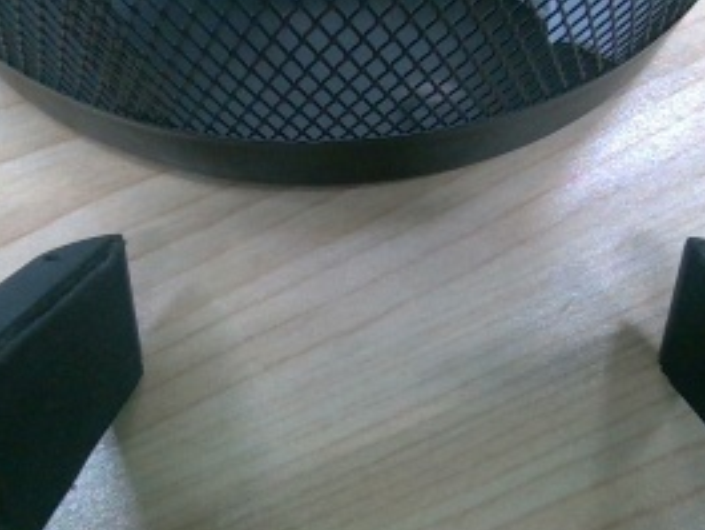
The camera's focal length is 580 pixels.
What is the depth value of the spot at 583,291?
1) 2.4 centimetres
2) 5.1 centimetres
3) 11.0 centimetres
3)

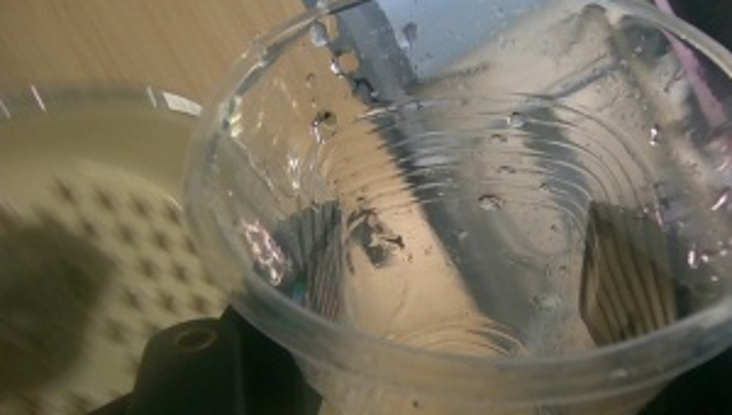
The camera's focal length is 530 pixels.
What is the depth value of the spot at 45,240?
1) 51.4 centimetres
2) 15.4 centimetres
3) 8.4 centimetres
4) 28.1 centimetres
2)

